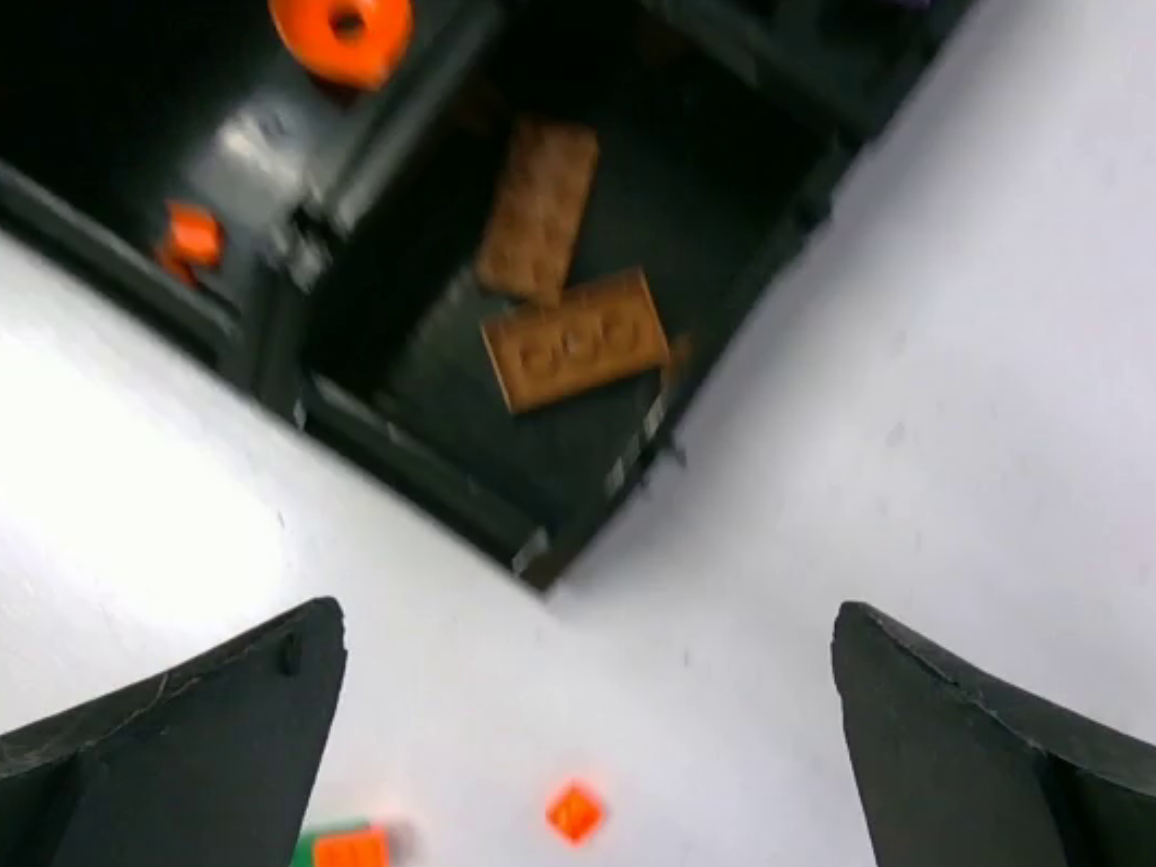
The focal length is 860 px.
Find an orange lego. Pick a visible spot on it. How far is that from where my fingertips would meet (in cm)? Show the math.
Where the fingertips would meet: pixel (583, 619), depth ≈ 14.9 cm
Orange lego: pixel (348, 859), depth ≈ 30.6 cm
Ahead = object depth - fingertip depth = 30.6 - 14.9 = 15.7 cm
Right of the fingertips ≈ -9.1 cm
Down from the fingertips ≈ 10.7 cm
Distance = sqrt(ahead^2 + right^2 + down^2) = sqrt(15.7^2 + (-9.1)^2 + 10.7^2) = 21.1 cm
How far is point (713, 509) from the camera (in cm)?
33.6
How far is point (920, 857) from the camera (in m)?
0.11
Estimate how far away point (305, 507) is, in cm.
32.2
